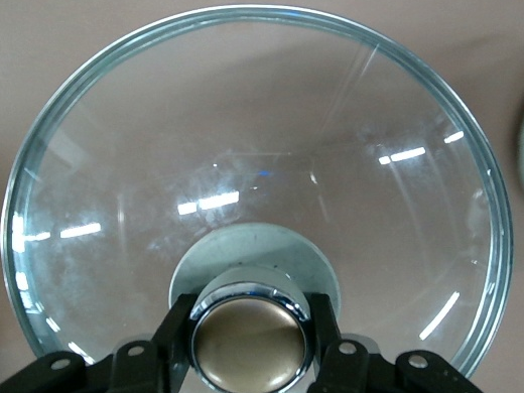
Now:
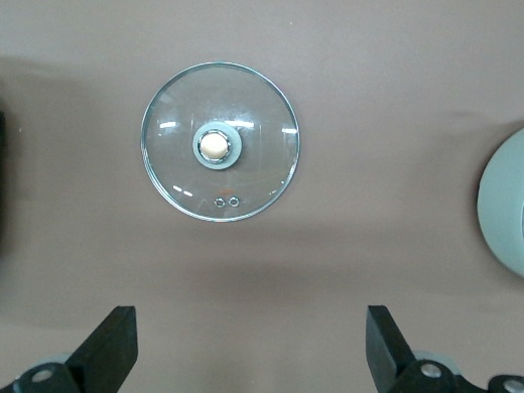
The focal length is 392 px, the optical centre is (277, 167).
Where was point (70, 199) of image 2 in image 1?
hidden
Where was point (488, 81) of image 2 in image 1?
out of view
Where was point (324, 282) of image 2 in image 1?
hidden
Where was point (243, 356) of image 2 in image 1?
hidden
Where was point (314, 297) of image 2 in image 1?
hidden
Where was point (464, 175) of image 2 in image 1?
[495, 129]
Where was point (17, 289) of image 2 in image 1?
hidden
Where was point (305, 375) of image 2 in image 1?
hidden
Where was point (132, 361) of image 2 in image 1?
on the gripper
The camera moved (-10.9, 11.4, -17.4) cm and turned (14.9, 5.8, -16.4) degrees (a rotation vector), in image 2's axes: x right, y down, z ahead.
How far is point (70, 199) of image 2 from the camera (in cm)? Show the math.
In image 1: hidden, so can't triangulate
Depth by eye ≈ 60.2 cm
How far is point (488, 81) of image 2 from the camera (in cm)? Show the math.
In image 1: out of view, so can't triangulate
Depth by eye ≈ 57.3 cm
